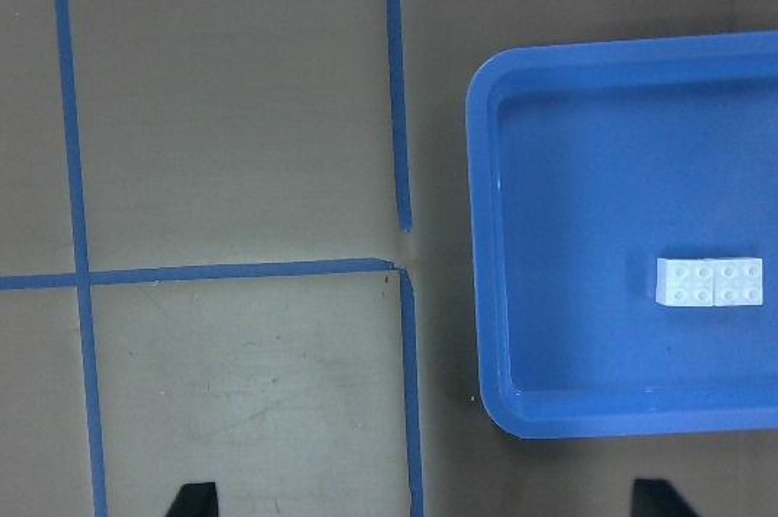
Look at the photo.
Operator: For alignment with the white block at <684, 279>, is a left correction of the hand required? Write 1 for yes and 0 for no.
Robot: 0
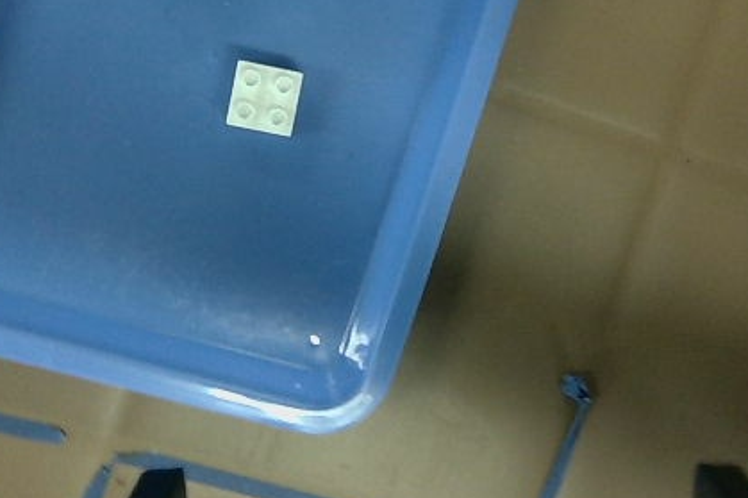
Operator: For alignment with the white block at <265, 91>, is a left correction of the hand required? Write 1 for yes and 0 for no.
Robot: 1
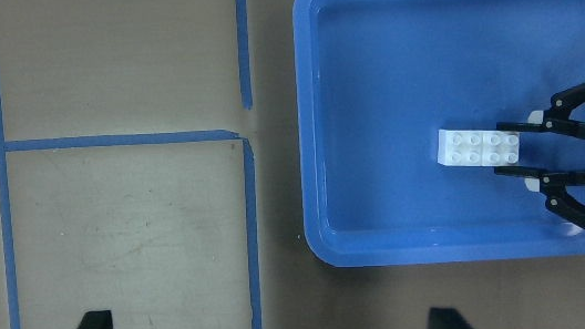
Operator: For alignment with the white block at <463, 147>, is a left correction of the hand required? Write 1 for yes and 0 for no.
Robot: 0
